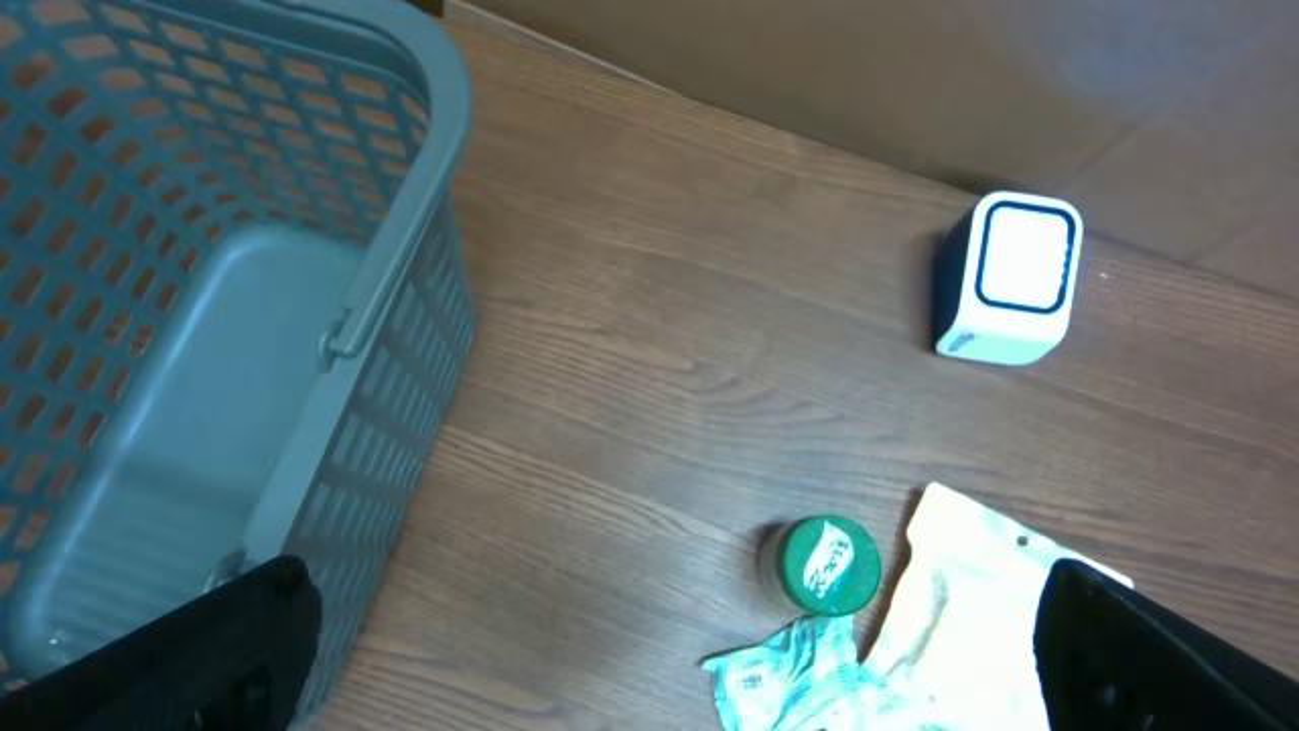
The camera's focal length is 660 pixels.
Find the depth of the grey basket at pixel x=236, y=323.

Roughly 53.0 cm.

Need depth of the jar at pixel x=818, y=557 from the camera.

Roughly 43.5 cm.

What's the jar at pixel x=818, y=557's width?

Close to 6.2 cm.

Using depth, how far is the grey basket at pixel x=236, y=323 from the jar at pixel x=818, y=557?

Roughly 48.5 cm.

